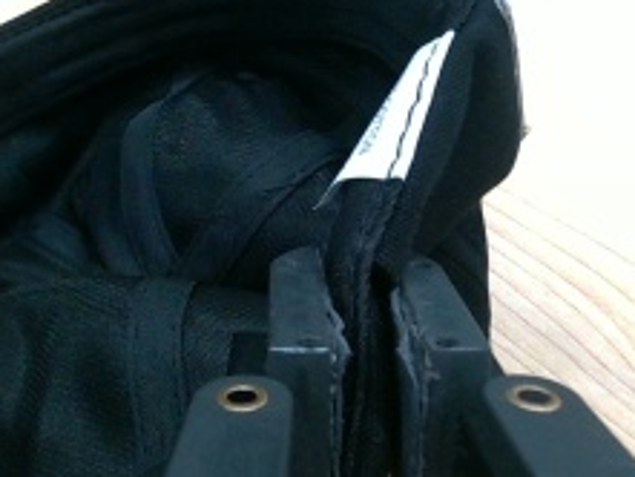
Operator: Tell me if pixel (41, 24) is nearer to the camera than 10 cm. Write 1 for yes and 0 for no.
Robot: 0
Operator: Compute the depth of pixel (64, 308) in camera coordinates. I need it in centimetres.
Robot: 16.2 cm
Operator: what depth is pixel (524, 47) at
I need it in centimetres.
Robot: 33.0 cm
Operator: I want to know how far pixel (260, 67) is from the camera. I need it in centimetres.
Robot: 19.4 cm
